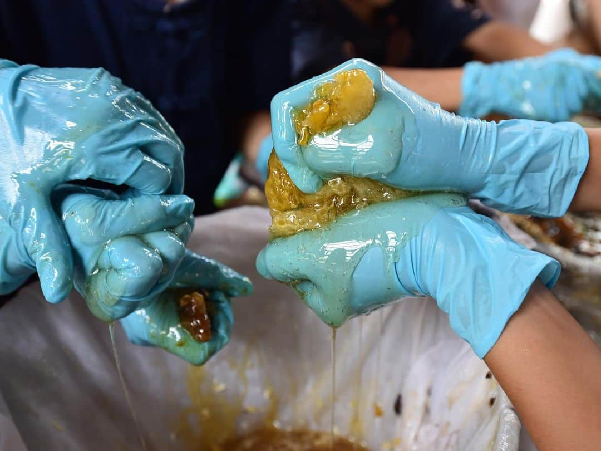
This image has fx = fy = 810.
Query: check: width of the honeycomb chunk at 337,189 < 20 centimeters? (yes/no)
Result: yes
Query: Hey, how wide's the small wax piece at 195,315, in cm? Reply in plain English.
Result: Side to side, the width of the small wax piece at 195,315 is about 2 centimeters.
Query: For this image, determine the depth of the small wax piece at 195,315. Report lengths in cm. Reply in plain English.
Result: Looking through the camera, the small wax piece at 195,315 is about 56 centimeters away.
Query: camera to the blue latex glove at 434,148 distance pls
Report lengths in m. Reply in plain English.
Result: Along the camera's viewing axis, the blue latex glove at 434,148 is 0.45 meters out.
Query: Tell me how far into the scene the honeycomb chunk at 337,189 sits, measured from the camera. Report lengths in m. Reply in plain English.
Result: The honeycomb chunk at 337,189 is at a depth of 0.47 meters.
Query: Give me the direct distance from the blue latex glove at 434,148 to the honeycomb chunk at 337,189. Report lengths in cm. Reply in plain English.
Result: Taking depth into account, the blue latex glove at 434,148 and the honeycomb chunk at 337,189 are 6 centimeters apart.
